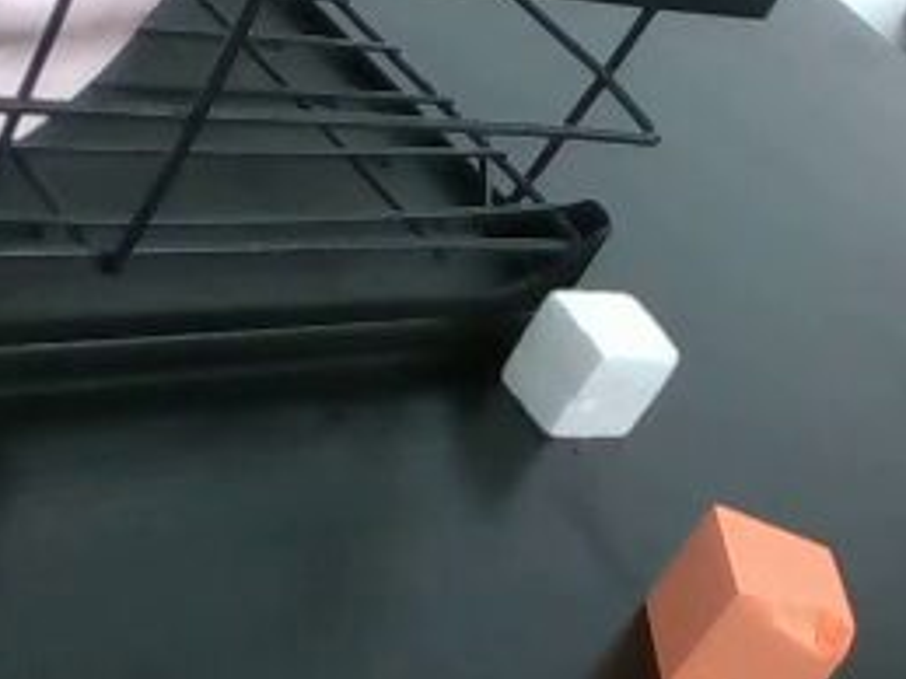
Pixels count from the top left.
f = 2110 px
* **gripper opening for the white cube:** 4.7 centimeters
